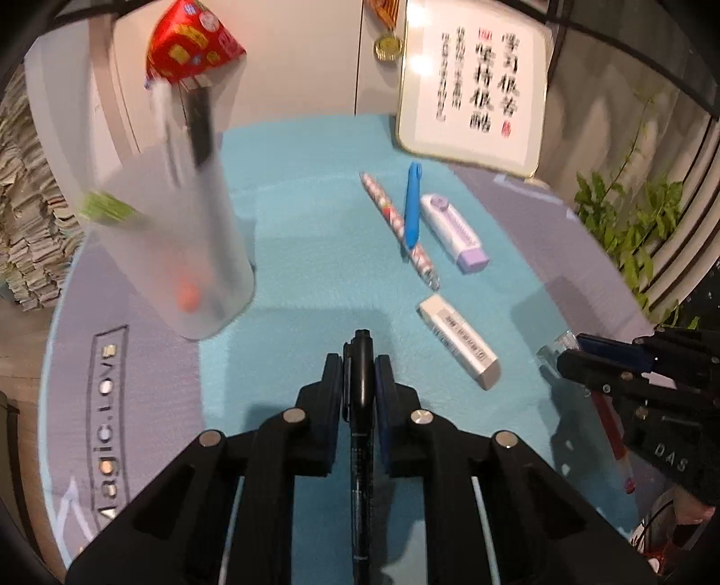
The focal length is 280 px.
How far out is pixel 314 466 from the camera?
6.3cm

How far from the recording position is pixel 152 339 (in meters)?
0.140

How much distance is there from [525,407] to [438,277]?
104 mm

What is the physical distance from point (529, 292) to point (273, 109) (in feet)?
1.891

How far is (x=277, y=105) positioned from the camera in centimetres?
46.3

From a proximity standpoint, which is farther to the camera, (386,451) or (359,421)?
(359,421)

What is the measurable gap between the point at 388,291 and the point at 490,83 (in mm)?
291

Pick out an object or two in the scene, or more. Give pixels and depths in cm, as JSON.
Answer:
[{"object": "desk", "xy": [315, 279], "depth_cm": 17.6}, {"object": "black pen", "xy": [361, 432], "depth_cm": 9.7}]

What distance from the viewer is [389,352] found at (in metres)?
0.151

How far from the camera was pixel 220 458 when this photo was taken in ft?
0.188

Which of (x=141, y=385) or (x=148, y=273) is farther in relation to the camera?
(x=141, y=385)

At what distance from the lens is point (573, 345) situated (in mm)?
130

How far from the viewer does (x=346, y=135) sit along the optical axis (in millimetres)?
307

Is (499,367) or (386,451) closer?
(386,451)

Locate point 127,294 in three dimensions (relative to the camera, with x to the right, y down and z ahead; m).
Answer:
(-0.180, 0.000, 0.155)

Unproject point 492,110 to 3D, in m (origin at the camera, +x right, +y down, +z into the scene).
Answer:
(0.156, -0.219, 0.249)

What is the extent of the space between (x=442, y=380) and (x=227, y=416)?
117mm

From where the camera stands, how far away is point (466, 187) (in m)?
0.256
